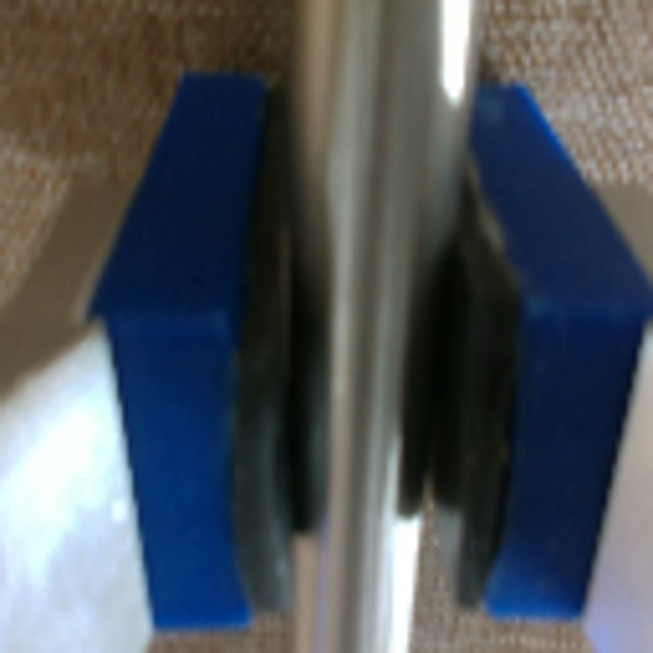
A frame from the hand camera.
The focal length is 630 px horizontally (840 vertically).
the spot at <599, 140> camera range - 213 mm
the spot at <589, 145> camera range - 213 mm
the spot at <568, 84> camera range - 207 mm
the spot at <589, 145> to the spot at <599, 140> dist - 3 mm
